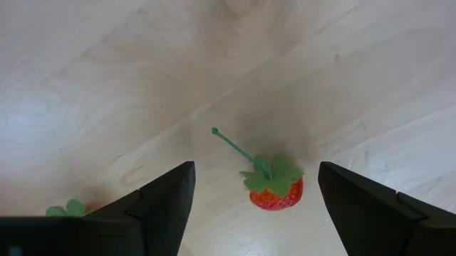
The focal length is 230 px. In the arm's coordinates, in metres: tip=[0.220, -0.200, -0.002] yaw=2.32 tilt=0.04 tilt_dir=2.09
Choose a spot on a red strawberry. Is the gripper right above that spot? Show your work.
Red strawberry: pixel (278, 193)
Spot straight below the gripper: (251, 169)
Gap right in the image ≈ 0.012 m
Gap up in the image ≈ -0.008 m
Image right, in the arm's axes = (cos(yaw), sin(yaw)) = (cos(2.32), sin(2.32)) = (-0.681, 0.732)
Image up, in the arm's axes = (-sin(yaw), cos(yaw)) = (-0.732, -0.681)
Move = gap right × image right + gap up × image up = 0.012 × (-0.681, 0.732) + (-0.008) × (-0.732, -0.681) = (-0.002, 0.014) m
Target = tip + move = (0.220, -0.200) + (-0.002, 0.014) = (0.218, -0.186) m
Length of the move = √((-0.002)² + 0.014²) = 0.014 m
Lined up (within 0.02 m)? 0.014 < 0.02, so yes
